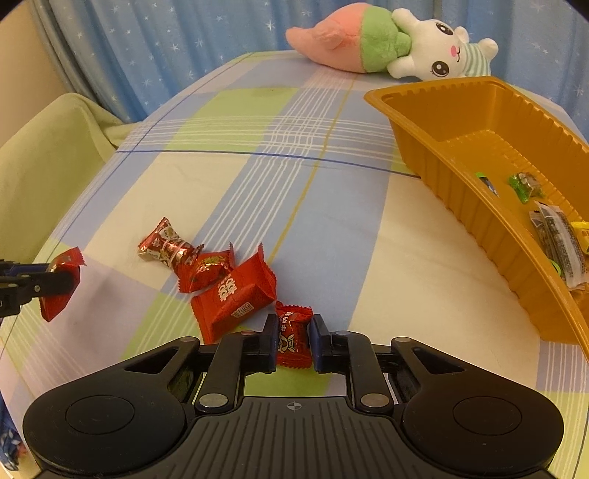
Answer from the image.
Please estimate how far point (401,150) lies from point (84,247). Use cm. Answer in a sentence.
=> I'd say 35.6 centimetres.
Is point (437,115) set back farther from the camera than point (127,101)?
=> No
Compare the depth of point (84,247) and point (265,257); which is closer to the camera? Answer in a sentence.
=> I'd say point (265,257).
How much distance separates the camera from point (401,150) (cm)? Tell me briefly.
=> Depth: 22.6 centimetres.
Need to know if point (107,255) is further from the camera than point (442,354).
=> Yes
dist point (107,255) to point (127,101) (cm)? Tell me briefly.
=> Somewhere around 106.6 centimetres.
